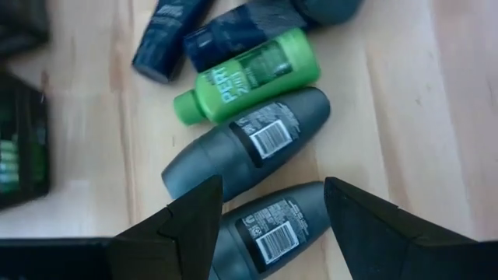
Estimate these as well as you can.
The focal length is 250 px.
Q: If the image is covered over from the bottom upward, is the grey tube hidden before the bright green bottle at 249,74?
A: yes
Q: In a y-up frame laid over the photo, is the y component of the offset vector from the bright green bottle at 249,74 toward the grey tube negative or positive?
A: negative
